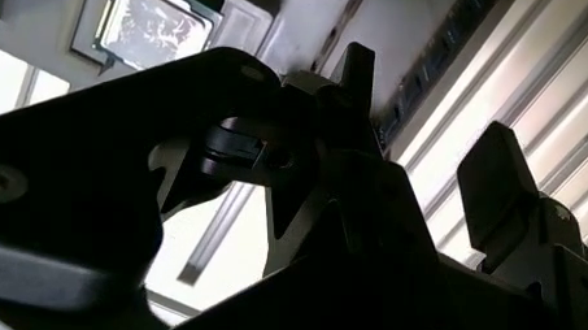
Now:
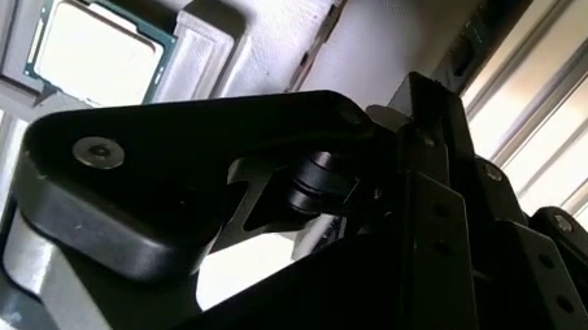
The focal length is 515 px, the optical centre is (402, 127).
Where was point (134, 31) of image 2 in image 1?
[188, 10]
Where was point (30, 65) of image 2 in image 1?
[97, 39]
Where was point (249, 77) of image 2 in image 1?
[282, 49]
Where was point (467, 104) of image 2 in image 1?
[471, 76]
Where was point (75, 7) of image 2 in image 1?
out of view
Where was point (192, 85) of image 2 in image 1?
hidden
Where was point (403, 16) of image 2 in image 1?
out of view
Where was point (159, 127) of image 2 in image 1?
on the gripper
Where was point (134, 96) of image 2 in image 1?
hidden
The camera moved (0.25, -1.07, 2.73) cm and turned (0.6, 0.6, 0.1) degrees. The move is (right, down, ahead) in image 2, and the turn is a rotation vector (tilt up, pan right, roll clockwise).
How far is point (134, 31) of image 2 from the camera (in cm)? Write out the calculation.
Same point in image 1: (188, 10)
Lens distortion: small
Without the rotation = (188, 10) rotated by (-0.6, -0.6, -0.1) degrees = (182, 16)
Parallax in x = 182 - 134 = 48 px
Pixels from centre = 182 - 402 = -220 px
Depth = (focal length * move right - pixels from centre * move ahead) / parallax = (515 * 0.25 - (-220) * 2.73) / 48 = (128.75 - (-600.6)) / 48 = 729.35 / 48 = 15.2 cm
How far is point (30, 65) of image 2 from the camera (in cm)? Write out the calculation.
Same point in image 1: (97, 39)
Lens distortion: small
Without the rotation = (97, 39) rotated by (-0.6, -0.6, -0.1) degrees = (90, 45)
Parallax in x = 90 - 30 = 60 px
Pixels from centre = 90 - 402 = -312 px
Depth = (focal length * move right - pixels from centre * move ahead) / parallax = (515 * 0.25 - (-312) * 2.73) / 60 = (128.75 - (-851.76)) / 60 = 980.51 / 60 = 16.3 cm
